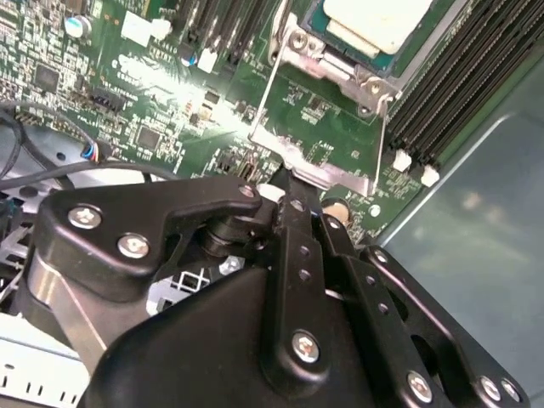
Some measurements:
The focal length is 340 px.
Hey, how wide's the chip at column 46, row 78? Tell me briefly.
Just about 1.2 cm.

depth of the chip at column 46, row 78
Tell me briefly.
The camera is 17.6 cm from the chip at column 46, row 78.

